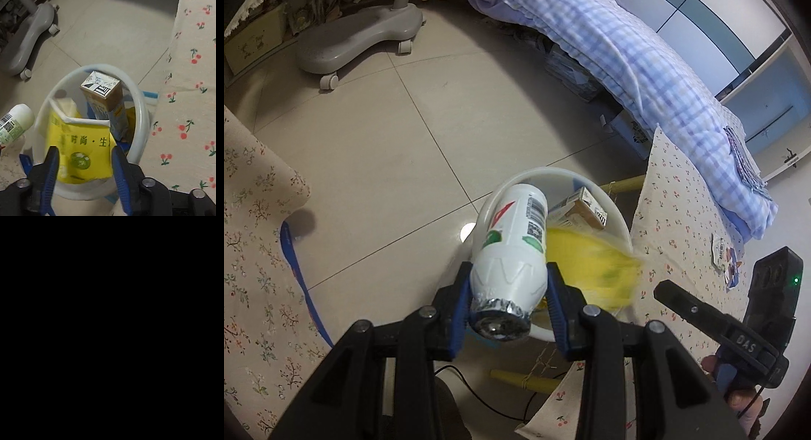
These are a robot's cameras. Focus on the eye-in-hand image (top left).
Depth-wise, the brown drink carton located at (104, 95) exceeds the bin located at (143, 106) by 3.3 cm.
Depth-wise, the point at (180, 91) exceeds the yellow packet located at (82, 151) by 4.4 cm.
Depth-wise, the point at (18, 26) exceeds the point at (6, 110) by 28.1 cm.
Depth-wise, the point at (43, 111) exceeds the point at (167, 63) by 8.4 cm.
